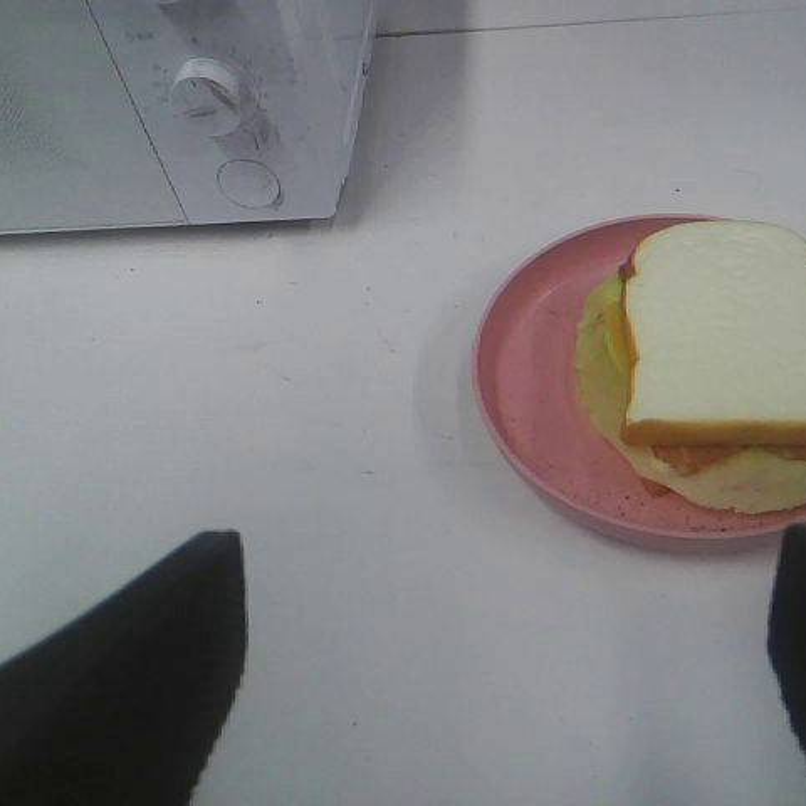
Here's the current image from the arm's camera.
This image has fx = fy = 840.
Operator: How far is the sandwich located at (736, 346) from my fingertips (centimetres)?
Robot: 29.1
